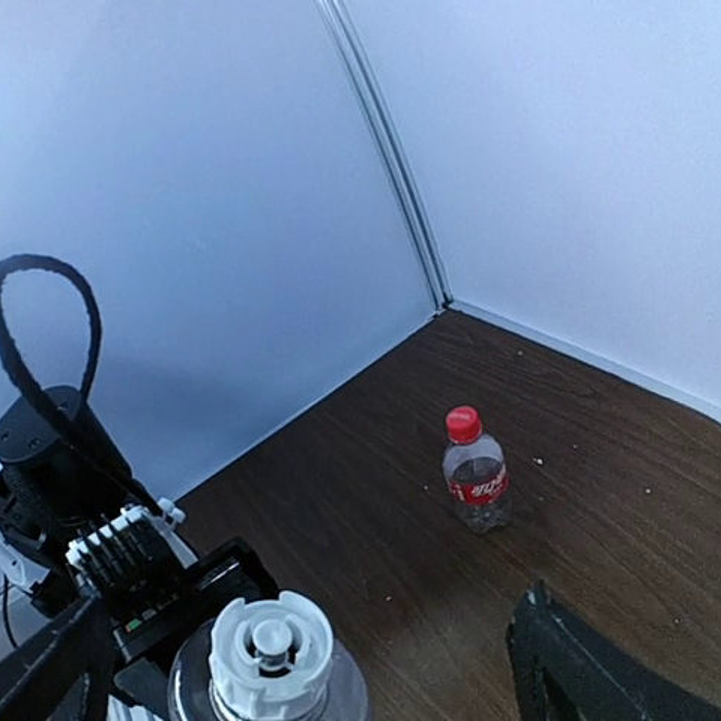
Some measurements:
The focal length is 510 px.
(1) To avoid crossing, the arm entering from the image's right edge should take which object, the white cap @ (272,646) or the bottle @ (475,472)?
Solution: The bottle
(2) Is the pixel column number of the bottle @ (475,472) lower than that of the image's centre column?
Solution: No
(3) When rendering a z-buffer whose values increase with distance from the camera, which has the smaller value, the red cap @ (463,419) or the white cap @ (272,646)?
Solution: The white cap
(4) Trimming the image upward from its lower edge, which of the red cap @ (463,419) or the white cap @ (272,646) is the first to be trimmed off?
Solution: The white cap
